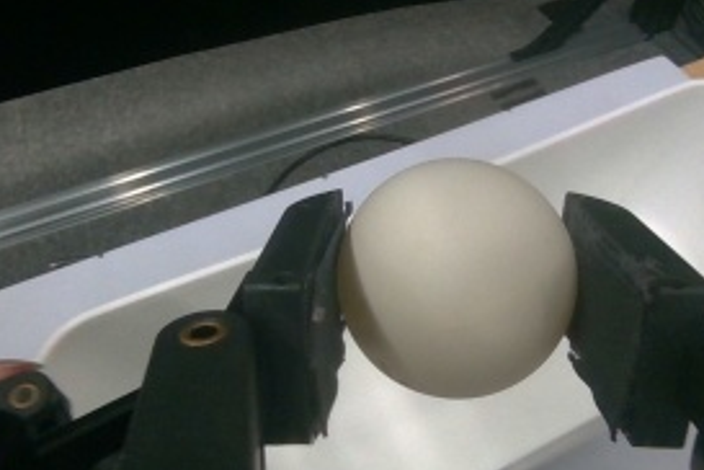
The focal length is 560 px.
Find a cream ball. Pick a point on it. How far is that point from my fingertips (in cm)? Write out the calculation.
Where the fingertips would meet: pixel (440, 241), depth ≈ 11.2 cm
Cream ball: pixel (457, 275), depth ≈ 8.3 cm
Ahead = object depth − fingertip depth = 8.3 − 11.2 = -2.9 cm
Right of the fingertips ≈ 0.0 cm
Down from the fingertips ≈ 0.3 cm
Straight-line distance = √(ahead² + right² + down²) = √((-2.9)² + 0.0² + 0.3²) = 2.9 cm
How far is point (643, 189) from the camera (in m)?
0.281
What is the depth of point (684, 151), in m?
0.257
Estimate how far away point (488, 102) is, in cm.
127.7
